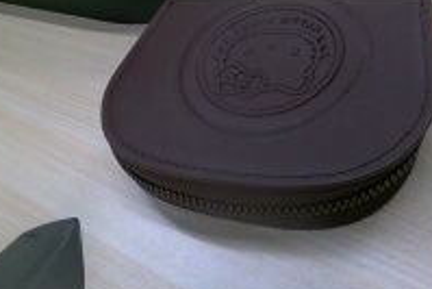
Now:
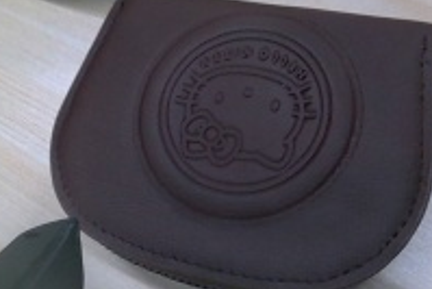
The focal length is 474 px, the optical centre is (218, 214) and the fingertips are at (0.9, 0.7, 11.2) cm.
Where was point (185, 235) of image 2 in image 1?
[215, 151]
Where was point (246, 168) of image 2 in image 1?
[270, 97]
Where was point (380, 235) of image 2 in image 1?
[392, 135]
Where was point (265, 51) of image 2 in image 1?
[287, 16]
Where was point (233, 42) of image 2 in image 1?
[259, 14]
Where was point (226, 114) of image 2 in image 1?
[254, 62]
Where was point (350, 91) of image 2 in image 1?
[359, 34]
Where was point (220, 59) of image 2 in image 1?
[248, 26]
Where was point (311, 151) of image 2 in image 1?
[327, 78]
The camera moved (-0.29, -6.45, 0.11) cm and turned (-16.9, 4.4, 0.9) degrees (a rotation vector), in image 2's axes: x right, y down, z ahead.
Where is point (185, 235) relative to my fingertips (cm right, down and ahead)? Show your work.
Same point in image 1: (215, 151)
Lens distortion: small
With the camera's turn undone = (215, 151) rotated by (16.9, -4.4, -0.9) degrees = (174, -2)
Shift in y = -2 - 235 = -237 px
Pixels from centre = -2 - 214 = -216 px
Depth = (focal length * move down - pixels from centre * move ahead) / shift = (474 * (-6.45) - (-216) * 0.11) / (-237) = (-3057.3 - (-23.76)) / (-237) = -3033.54 / (-237) = 12.8 cm
Right of the camera = (x - centre x) * depth / focal length = (185 - 218) * 12.8 / 474 = -0.9 cm
Down from the camera = (y - centre y) * depth / focal length = (235 - 214) * 12.8 / 474 = 0.6 cm
Offset = (right, down, depth) - fingertips = (-0.9, 0.6, 12.8) - (0.9, 0.7, 11.2) = (-1.8, -0.1, 1.6) cm
Would the fingertips close on that exact spot? no
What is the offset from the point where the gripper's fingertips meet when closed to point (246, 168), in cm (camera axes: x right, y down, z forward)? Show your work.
Same point in image 1: (270, 97)
Lens distortion: small
With the camera's turn undone = (270, 97) rotated by (16.9, -4.4, -0.9) degrees = (234, -68)
Shift in y = -68 - 168 = -236 px
Pixels from centre = -68 - 214 = -282 px
Depth = (focal length * move down - pixels from centre * move ahead) / shift = (474 * (-6.45) - (-282) * 0.11) / (-236) = (-3057.3 - (-31.02)) / (-236) = -3026.28 / (-236) = 12.8 cm
Right of the camera = (x - centre x) * depth / focal length = (246 - 218) * 12.8 / 474 = 0.8 cm
Down from the camera = (y - centre y) * depth / focal length = (168 - 214) * 12.8 / 474 = -1.2 cm
Offset = (right, down, depth) - fingertips = (0.8, -1.2, 12.8) - (0.9, 0.7, 11.2) = (-0.1, -1.9, 1.6) cm
Would the fingertips close on that exact spot? no
